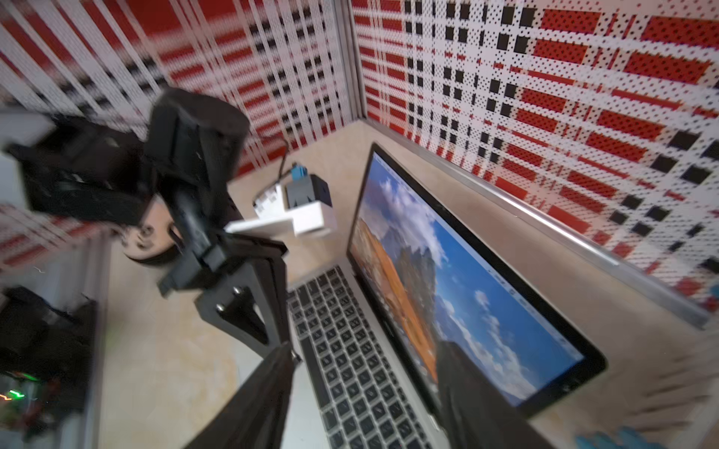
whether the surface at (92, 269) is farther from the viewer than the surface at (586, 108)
Yes

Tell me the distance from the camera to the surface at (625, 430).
Around 27 cm

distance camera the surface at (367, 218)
Around 38 cm

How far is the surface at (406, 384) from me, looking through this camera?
Around 32 cm

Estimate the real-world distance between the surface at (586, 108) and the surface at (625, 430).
Around 37 cm

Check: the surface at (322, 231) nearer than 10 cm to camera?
No

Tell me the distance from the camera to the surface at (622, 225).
Around 40 cm

